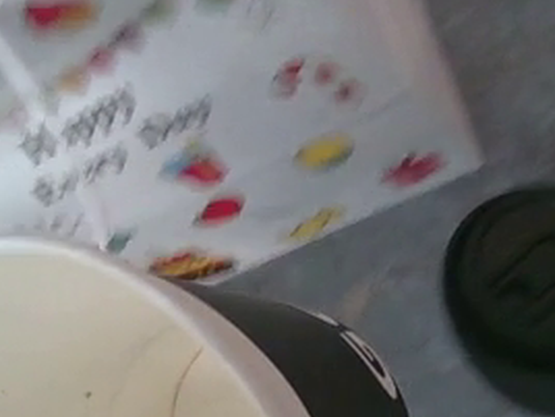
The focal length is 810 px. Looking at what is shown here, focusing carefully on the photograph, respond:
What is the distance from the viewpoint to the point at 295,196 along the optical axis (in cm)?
39.8

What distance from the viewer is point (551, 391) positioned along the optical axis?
31.5cm

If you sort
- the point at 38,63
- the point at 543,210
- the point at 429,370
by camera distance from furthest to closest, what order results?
the point at 429,370
the point at 543,210
the point at 38,63

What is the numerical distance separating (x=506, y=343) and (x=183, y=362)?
0.590 feet

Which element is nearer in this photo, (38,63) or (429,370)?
(38,63)

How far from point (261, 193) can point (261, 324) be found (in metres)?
0.272

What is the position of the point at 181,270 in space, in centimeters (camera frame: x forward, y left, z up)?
(46.2, 5.4, -3.6)

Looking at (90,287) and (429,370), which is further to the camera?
(429,370)

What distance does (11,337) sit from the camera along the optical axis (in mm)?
136

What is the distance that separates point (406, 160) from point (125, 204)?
13.6 cm

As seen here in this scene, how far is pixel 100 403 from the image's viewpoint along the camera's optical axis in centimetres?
16.2

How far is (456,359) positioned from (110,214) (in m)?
0.187

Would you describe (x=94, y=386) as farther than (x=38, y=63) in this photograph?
No

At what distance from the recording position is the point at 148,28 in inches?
10.33

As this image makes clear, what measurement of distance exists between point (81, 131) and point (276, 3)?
0.301 ft

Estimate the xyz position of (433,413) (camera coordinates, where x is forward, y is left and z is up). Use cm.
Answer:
(40.9, -8.1, -10.6)

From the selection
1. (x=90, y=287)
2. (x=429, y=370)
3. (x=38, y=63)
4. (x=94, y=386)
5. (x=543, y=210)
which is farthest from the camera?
(x=429, y=370)

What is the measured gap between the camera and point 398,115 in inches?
13.78

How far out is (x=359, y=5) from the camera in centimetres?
30.3

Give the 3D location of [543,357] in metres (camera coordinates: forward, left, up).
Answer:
(0.304, -0.103, -0.058)

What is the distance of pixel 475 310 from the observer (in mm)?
318

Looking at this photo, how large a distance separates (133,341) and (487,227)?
0.684ft

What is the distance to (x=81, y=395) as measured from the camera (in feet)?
0.515
